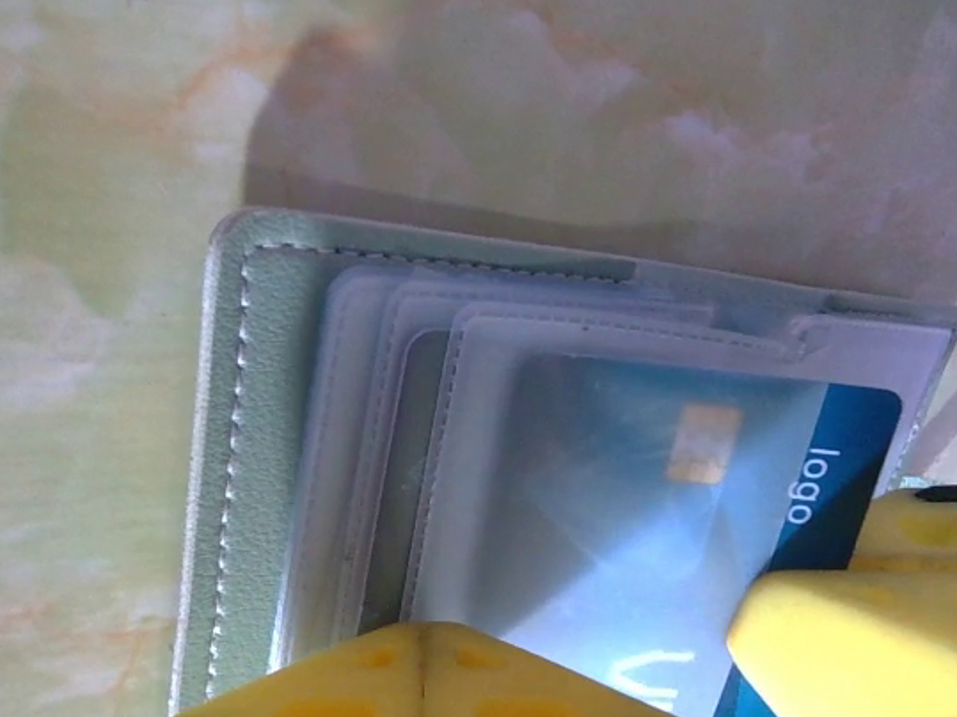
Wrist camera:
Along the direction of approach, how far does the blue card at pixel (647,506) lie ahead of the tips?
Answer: 1.3 centimetres.
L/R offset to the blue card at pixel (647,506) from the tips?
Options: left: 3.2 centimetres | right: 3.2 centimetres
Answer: right: 3.2 centimetres
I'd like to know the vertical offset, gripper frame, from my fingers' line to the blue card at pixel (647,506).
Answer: Up: 0.9 centimetres.
